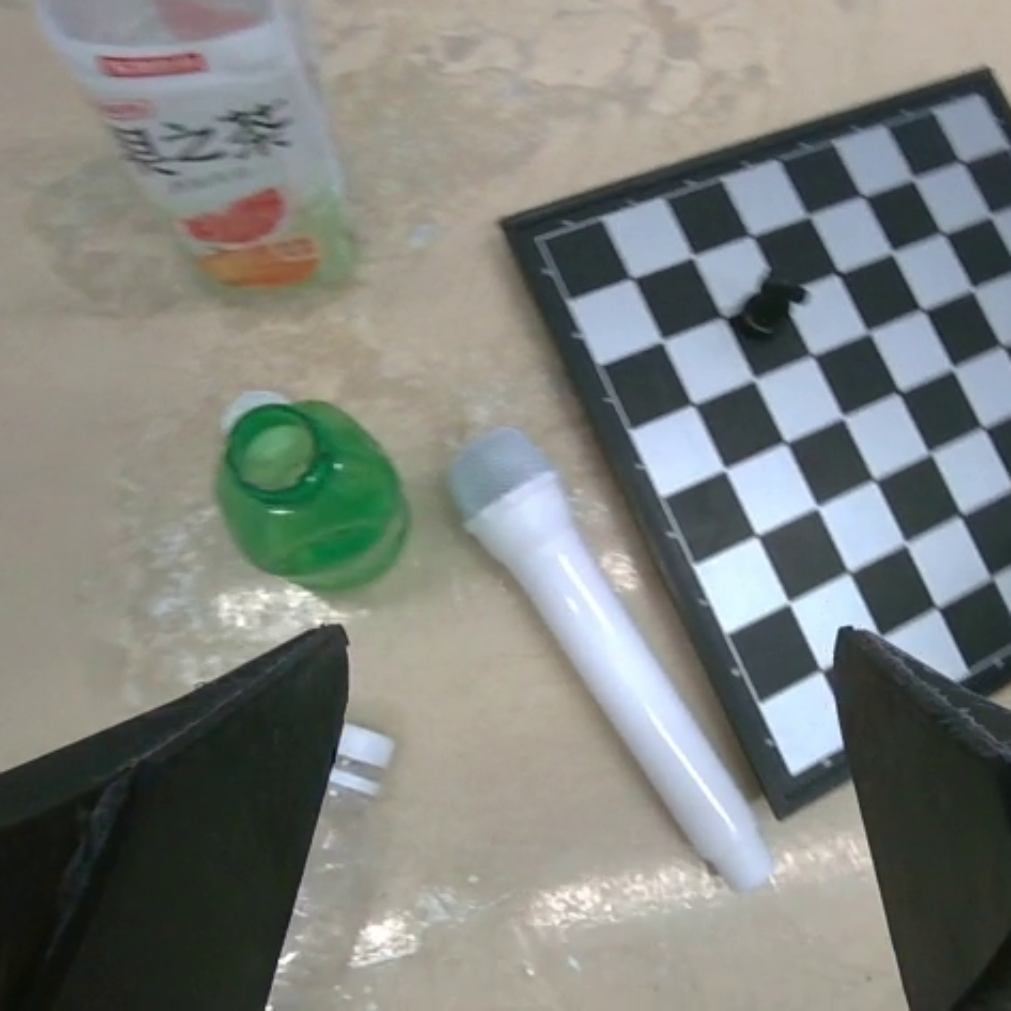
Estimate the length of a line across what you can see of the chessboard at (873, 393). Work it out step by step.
Actual size ≈ 31.2 cm
Opposite edges: (754, 142), (1010, 681)
Size in pixels = √((1010 − 754)² + (681 − 142)²) = 597 px
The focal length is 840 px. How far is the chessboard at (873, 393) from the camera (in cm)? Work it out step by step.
Distance = focal length × actual size / size in pixels = 840 × 31.2 / 597 = 43.9 cm
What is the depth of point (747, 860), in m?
0.37
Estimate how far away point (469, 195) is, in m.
0.43
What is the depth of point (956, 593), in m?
0.42
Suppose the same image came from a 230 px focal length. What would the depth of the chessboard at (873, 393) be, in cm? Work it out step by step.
Distance = focal length × actual size / size in pixels = 230 × 31.2 / 597 = 12.0 cm
